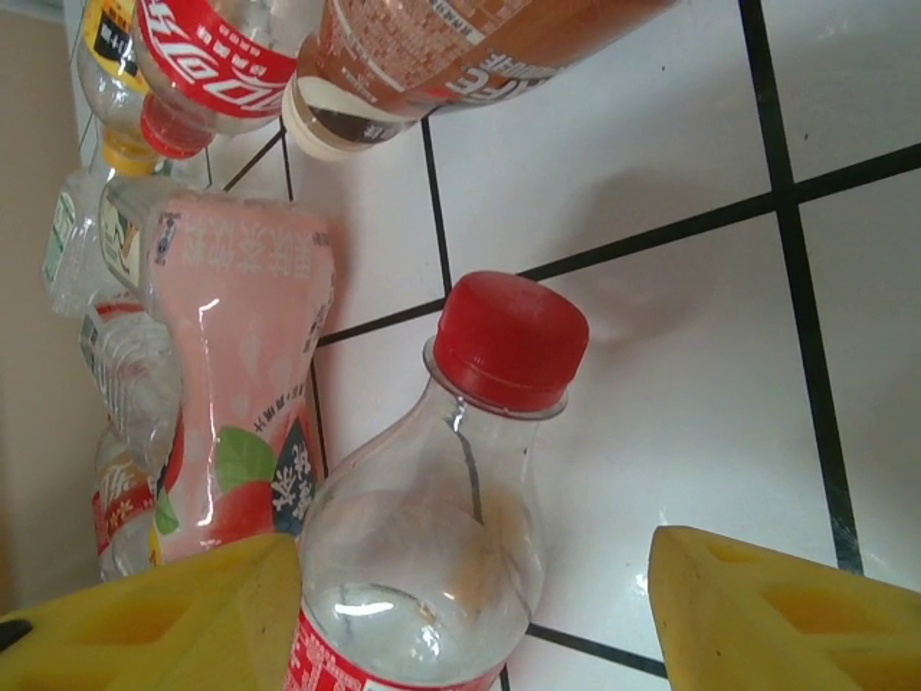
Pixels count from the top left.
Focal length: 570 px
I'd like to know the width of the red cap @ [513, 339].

2.8 cm

